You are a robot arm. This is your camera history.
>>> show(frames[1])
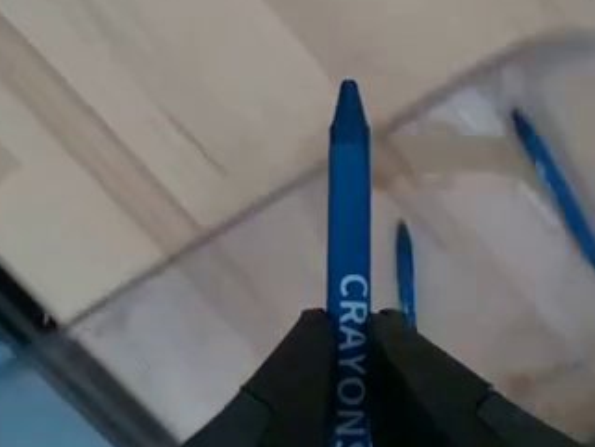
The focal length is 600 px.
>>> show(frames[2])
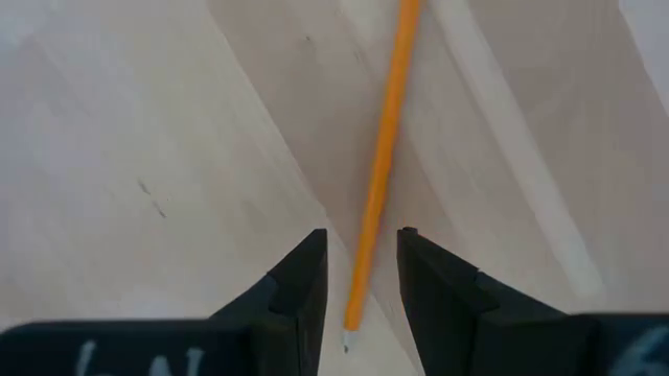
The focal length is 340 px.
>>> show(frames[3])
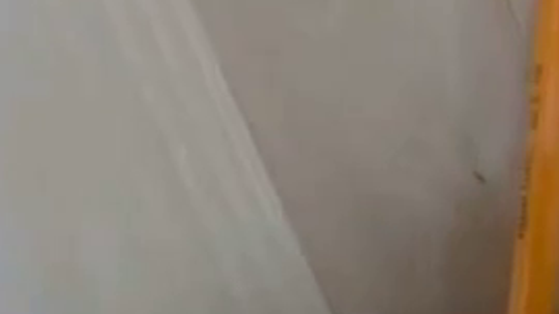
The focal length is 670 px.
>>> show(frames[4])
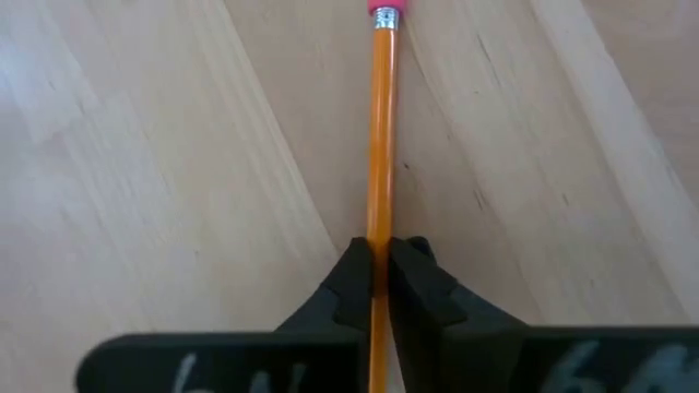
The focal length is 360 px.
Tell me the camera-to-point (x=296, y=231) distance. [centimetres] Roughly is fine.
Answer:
Somewhere near 11 cm.
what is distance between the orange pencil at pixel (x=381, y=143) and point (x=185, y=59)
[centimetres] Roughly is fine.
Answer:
Best guess: 7 cm.
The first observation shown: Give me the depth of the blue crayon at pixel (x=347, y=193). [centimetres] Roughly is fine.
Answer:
Its depth is about 11 cm.
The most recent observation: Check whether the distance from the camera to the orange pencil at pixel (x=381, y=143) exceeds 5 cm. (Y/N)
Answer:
Y
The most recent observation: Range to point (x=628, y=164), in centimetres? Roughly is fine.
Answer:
Somewhere near 9 cm.
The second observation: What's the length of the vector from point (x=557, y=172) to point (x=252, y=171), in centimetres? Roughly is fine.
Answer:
14 cm
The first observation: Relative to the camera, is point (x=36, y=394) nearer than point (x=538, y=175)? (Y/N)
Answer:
N
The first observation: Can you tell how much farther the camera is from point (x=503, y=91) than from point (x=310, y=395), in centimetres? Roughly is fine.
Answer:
It's 21 cm deeper.
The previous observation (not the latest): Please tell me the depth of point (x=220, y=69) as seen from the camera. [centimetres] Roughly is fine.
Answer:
11 cm, roughly.
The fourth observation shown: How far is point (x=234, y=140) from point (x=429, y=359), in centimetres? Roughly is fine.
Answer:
Roughly 8 cm.
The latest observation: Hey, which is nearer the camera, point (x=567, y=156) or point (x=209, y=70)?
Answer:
It's point (x=567, y=156).
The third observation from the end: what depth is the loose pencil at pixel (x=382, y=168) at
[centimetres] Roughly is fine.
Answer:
Around 15 cm.
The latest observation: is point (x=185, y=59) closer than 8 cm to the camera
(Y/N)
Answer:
N
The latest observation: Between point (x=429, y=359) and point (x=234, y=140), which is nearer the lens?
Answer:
Looks like point (x=429, y=359).
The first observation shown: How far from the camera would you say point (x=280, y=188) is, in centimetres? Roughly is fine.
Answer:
29 cm, roughly.
